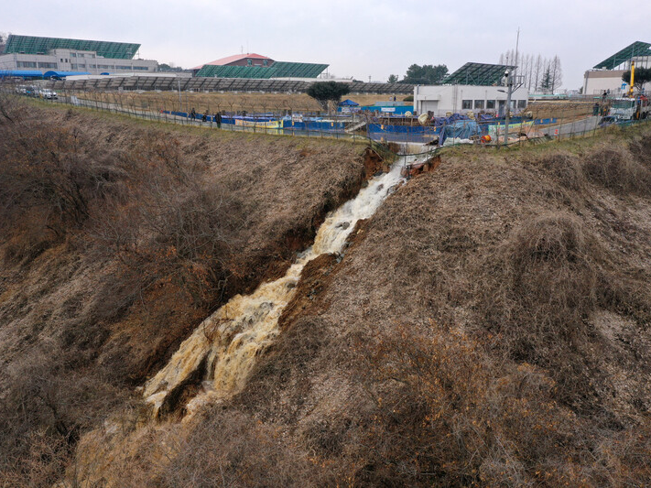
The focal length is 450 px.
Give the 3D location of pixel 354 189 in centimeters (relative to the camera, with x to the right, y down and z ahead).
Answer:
(153, -282, 2351)

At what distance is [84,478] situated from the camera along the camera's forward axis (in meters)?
12.1

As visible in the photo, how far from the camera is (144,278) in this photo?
19.3 metres

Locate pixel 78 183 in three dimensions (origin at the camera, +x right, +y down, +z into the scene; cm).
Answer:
(-1513, -370, 2761)

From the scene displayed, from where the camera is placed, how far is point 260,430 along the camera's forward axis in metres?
11.7

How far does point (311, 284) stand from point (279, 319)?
206 cm

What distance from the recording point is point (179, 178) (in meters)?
24.5

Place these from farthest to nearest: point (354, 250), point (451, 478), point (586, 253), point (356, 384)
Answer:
point (354, 250), point (586, 253), point (356, 384), point (451, 478)

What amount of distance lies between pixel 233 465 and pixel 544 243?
11926 mm

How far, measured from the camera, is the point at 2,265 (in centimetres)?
2677

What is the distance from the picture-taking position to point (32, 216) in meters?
28.6

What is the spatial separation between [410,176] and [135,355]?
593 inches

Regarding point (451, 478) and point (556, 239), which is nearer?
point (451, 478)

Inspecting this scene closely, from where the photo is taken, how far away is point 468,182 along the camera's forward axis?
66.0 feet

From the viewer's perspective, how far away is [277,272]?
1992 cm

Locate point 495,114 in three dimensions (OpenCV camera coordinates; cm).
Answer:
(1610, -1221, 4261)

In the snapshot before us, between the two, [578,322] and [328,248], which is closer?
[578,322]

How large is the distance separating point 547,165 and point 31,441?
22.8m

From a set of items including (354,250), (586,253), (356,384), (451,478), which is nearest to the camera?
(451,478)

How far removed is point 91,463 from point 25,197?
20.7 m

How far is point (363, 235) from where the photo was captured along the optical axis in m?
19.9

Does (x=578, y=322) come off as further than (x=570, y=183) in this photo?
No

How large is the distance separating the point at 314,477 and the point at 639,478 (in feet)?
20.9
